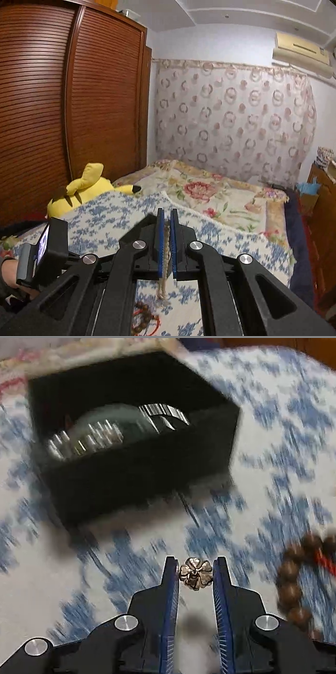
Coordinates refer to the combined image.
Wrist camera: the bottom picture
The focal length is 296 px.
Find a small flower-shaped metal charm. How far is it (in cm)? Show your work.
Location: (195, 573)
Opposite edges: (195, 557), (195, 590)
Size in pixels = 590 - 557 = 33 px
Physical size ~ 1.5 cm
Depth = focal length * physical size / size in pixels = 296 * 1.5 / 33 = 13.5 cm
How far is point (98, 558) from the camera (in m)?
0.165
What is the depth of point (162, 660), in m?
0.067
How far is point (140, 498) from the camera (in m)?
0.192
